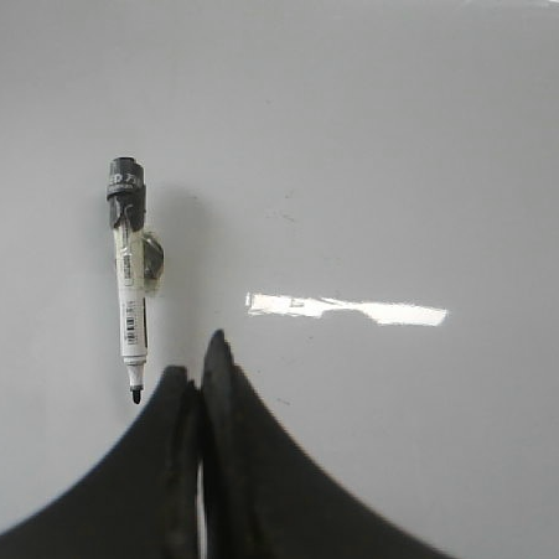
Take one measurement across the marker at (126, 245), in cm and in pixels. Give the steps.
Real span ~ 12.8 cm
Edge pixels: (125, 157), (129, 383)
Span in pixels = sqrt((129 - 125)**2 + (383 - 157)**2) = 226 px
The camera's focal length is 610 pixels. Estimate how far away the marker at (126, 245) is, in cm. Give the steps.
Distance = focal length * real span / span in pixels = 610 * 12.8 / 226 = 34.5 cm
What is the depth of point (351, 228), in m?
0.36
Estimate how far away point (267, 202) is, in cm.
36.5
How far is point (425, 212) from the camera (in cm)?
36.3
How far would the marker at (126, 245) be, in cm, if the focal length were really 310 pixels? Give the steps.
Distance = focal length * real span / span in pixels = 310 * 12.8 / 226 = 17.6 cm
